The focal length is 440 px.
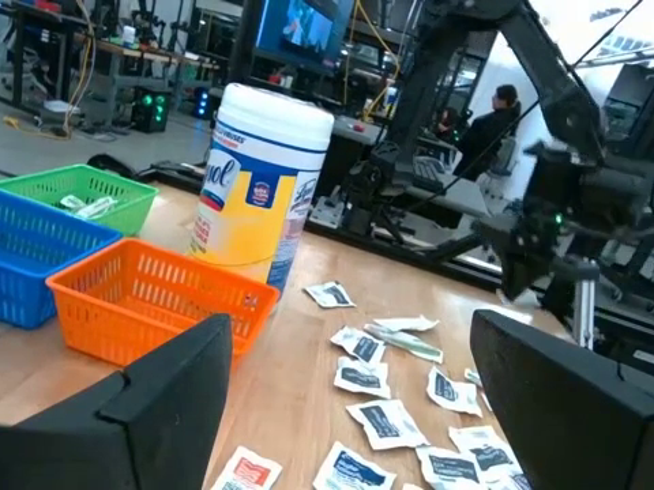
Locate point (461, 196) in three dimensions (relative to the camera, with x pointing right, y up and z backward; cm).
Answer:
(33.7, 12.1, -112.6)

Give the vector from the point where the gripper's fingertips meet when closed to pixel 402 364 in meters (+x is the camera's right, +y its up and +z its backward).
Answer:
(0.070, -0.100, -0.338)

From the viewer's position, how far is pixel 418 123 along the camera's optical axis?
69.0 centimetres

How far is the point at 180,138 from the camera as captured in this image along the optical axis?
4.239 m

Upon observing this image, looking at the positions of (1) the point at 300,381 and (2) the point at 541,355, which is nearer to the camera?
(2) the point at 541,355

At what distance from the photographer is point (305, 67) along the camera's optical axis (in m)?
1.347

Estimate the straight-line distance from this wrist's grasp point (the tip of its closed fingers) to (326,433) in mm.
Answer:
245

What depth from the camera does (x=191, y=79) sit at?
436.5cm

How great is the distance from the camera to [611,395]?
0.065m

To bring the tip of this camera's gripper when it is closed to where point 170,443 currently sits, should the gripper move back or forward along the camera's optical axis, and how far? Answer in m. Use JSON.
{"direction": "back", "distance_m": 0.040}

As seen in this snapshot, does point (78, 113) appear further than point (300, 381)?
Yes

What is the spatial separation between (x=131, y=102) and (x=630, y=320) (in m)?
4.010

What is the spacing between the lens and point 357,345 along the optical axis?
451 mm

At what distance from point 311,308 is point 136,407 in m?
0.444

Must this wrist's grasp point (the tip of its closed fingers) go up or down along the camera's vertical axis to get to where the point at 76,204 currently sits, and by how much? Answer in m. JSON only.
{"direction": "up", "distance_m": 0.067}

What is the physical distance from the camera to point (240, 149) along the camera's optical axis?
1.201ft

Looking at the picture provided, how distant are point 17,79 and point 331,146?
3.523 m

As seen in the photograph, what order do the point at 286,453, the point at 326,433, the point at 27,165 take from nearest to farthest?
the point at 286,453, the point at 326,433, the point at 27,165

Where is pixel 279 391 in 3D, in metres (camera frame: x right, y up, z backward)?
(-0.038, -0.118, -0.351)

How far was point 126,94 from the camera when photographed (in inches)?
148.14

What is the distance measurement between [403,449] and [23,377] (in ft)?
0.896

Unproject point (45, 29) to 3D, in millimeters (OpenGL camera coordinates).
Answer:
(-2220, 1704, -3375)

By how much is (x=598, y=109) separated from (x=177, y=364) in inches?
23.43

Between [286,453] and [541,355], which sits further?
[286,453]

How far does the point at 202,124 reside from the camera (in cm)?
522.3

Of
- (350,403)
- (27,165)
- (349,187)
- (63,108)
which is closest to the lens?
(350,403)

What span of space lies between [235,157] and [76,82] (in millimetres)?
3964
